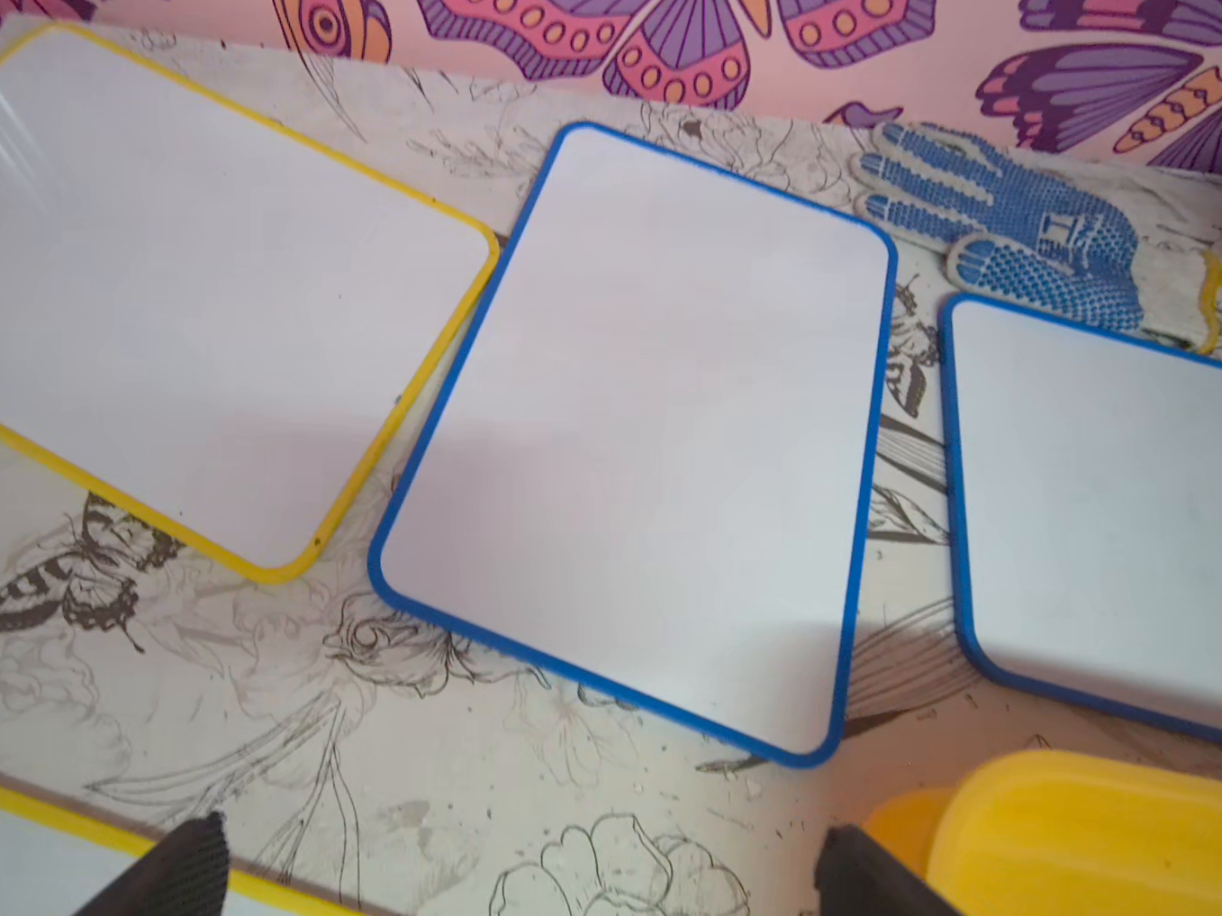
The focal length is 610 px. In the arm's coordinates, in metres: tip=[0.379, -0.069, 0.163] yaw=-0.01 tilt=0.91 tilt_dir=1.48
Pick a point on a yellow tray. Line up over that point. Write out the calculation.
Yellow tray: at (1209, 910)
Where the gripper would land: (480, 835)
Error right in the picture ≈ 0.290 m
Error up in the picture ≈ -0.026 m
Picture right, in the arm's axes = (cos(yaw), sin(yaw)) = (cos(-0.01), sin(-0.01)) = (1.000, -0.010)
Picture up, in the arm's axes = (-sin(yaw), cos(yaw)) = (0.010, 1.000)
Move = error right × picture right + error up × picture up = 0.290 × (1.000, -0.010) + (-0.026) × (0.010, 1.000) = (0.290, -0.029) m
New position = tip + move = (0.379, -0.069) + (0.290, -0.029) = (0.669, -0.098) m
Distance to move = √(0.290² + (-0.029)²) = 0.291 m
Lined up to begin with (within 0.02 m)? 0.291 ≥ 0.02, so no
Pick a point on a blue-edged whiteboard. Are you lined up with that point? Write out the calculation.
Blue-edged whiteboard: at (627, 512)
Where the gripper would land: (480, 835)
Error right in the picture ≈ 0.064 m
Error up in the picture ≈ 0.126 m
Picture right, in the arm's axes = (cos(yaw), sin(yaw)) = (cos(-0.01), sin(-0.01)) = (1.000, -0.010)
Picture up, in the arm's axes = (-sin(yaw), cos(yaw)) = (0.010, 1.000)
Move = error right × picture right + error up × picture up = 0.064 × (1.000, -0.010) + 0.126 × (0.010, 1.000) = (0.065, 0.125) m
New position = tip + move = (0.379, -0.069) + (0.065, 0.125) = (0.444, 0.056) m
Distance to move = √(0.065² + 0.125²) = 0.141 m
Lined up (within 0.02 m)? 0.141 ≥ 0.02, so no
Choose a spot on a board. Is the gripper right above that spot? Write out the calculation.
Board: at (152, 286)
Where the gripper would land: (480, 835)
Error right in the picture ≈ -0.167 m
Error up in the picture ≈ 0.225 m
Picture right, in the arm's axes = (cos(yaw), sin(yaw)) = (cos(-0.01), sin(-0.01)) = (1.000, -0.010)
Picture up, in the arm's axes = (-sin(yaw), cos(yaw)) = (0.010, 1.000)
Move = error right × picture right + error up × picture up = -0.167 × (1.000, -0.010) + 0.225 × (0.010, 1.000) = (-0.165, 0.227) m
New position = tip + move = (0.379, -0.069) + (-0.165, 0.227) = (0.214, 0.158) m
Distance to move = √((-0.165)² + 0.227²) = 0.281 m
Lined up (within 0.02 m)? 0.281 ≥ 0.02, so no
